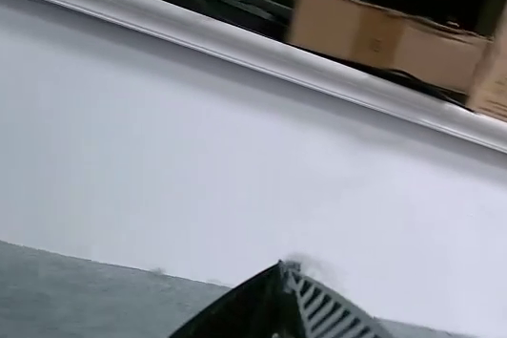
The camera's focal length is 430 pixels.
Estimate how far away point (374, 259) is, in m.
0.505
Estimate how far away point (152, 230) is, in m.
0.448
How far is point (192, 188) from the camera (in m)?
0.441
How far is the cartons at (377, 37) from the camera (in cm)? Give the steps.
Physical span ≈ 19.3 cm
Edges: (296, 13), (475, 66)
Span in pixels = sqrt((475 - 296)^2 + (66 - 13)^2) = 187 px
Depth = focal length * physical span / span in pixels = 430 * 19.3 / 187 = 44.4 cm
